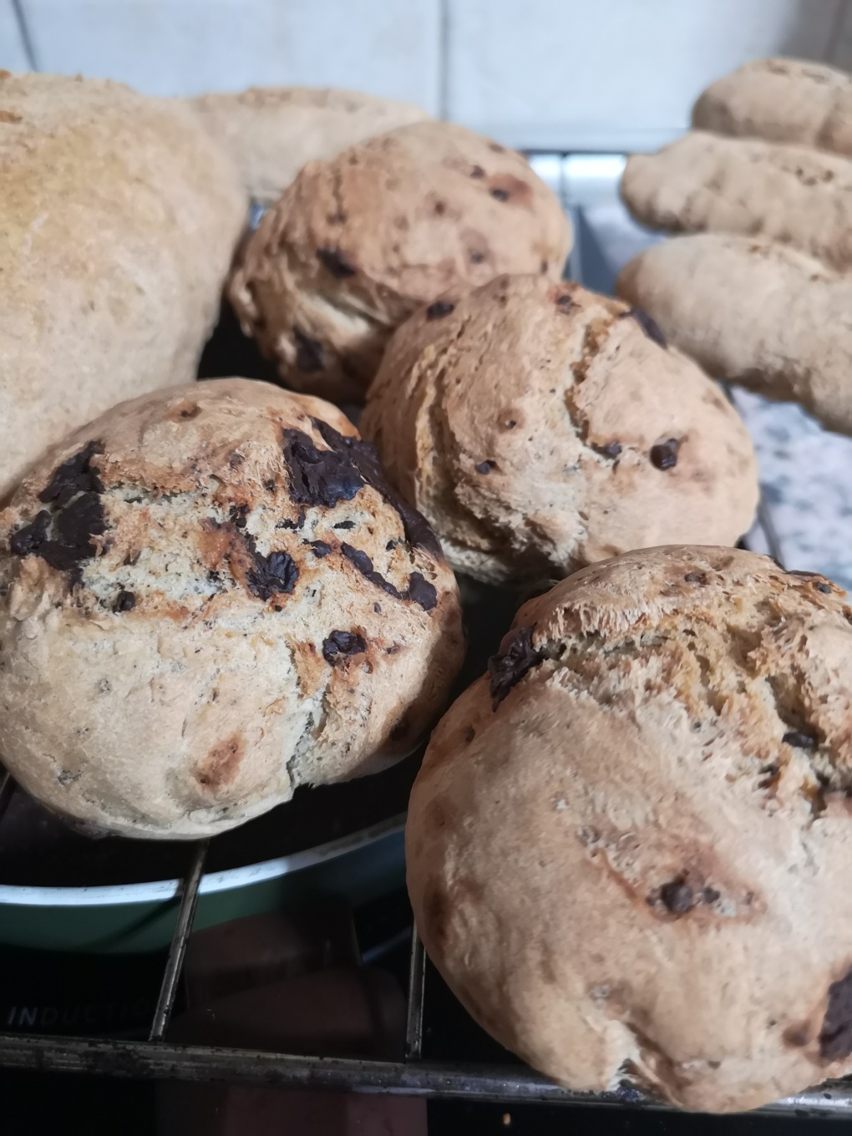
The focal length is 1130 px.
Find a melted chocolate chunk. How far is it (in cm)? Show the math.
Location: (67, 516)
Endpoints: (50, 565), (94, 442)
Apparent size = √((94 - 50)² + (565 - 442)²) = 131 px
Physical size ≈ 2.6 cm
Depth = focal length × physical size / apparent size = 1130 × 2.6 / 131 = 22.4 cm
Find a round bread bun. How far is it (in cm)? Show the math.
Location: (555, 433)
Endpoints: (374, 385), (756, 488)
Apparent size = √((756 - 374)² + (488 - 385)²) = 396 px
Physical size ≈ 8.6 cm
Depth = focal length × physical size / apparent size = 1130 × 8.6 / 396 = 24.5 cm
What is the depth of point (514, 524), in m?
0.250
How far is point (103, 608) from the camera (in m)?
0.217
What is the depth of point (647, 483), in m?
0.242
